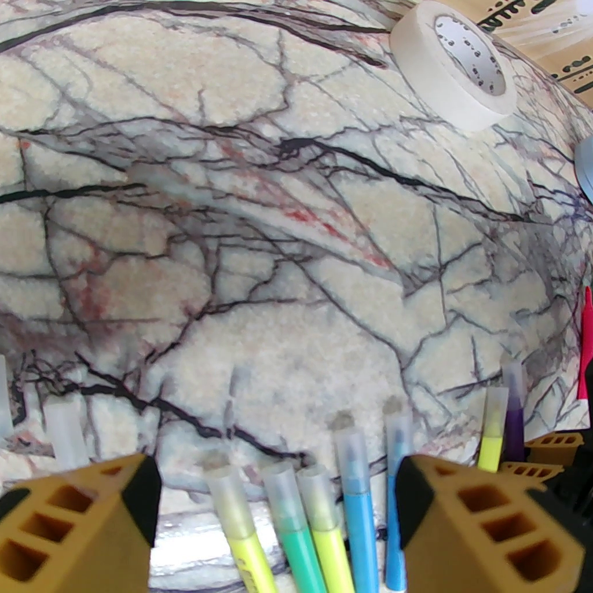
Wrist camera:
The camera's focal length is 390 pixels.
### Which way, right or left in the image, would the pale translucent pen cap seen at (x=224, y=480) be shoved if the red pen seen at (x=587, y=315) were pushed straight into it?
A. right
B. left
B

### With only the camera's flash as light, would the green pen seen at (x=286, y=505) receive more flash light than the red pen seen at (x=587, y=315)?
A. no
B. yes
B

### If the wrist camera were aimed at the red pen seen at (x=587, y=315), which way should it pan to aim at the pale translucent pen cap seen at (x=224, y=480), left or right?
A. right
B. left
B

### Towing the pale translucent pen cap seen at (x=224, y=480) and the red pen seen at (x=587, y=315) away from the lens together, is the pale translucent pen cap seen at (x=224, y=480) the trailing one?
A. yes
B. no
A

